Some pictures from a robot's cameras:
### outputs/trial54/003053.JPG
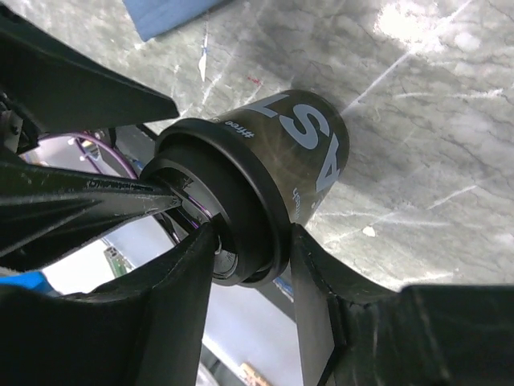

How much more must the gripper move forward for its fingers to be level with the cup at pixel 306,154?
The approach depth from the fingertips to the cup at pixel 306,154 is about 0.031 meters.
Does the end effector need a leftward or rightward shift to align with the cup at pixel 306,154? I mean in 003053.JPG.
With the gripper as reference, the cup at pixel 306,154 sits to the right.
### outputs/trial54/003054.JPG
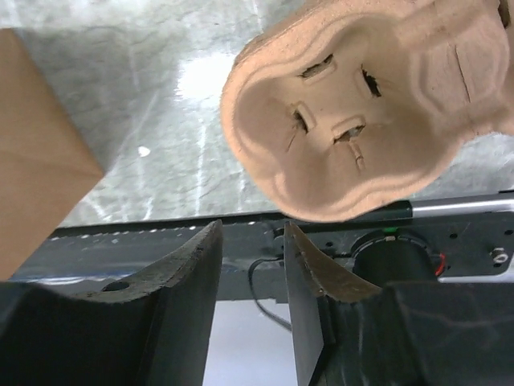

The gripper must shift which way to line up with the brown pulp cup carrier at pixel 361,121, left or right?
With respect to the fingers, the brown pulp cup carrier at pixel 361,121 is located on the right.
